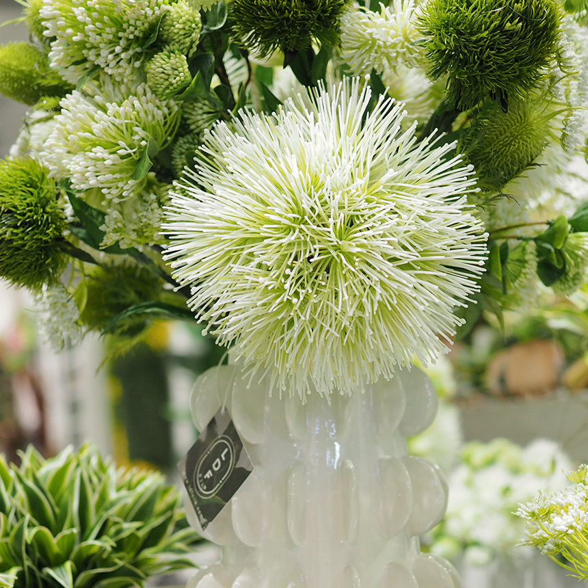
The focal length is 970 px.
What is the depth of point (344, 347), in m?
0.39
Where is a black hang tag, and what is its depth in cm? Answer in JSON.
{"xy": [215, 468], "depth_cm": 45.3}
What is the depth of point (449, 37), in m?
0.39
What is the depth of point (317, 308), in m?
0.38
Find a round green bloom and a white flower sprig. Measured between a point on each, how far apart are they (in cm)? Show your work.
Round green bloom: at (490, 27), depth ≈ 37.6 cm
White flower sprig: at (327, 242), depth ≈ 38.1 cm
Offset across the image ≈ 10.4 cm
Depth offset = 38.1 - 37.6 = 0.5 cm
Total distance = √(offset across the image² + depth offset²) = √(10.4² + 0.5²) = 10.4 cm
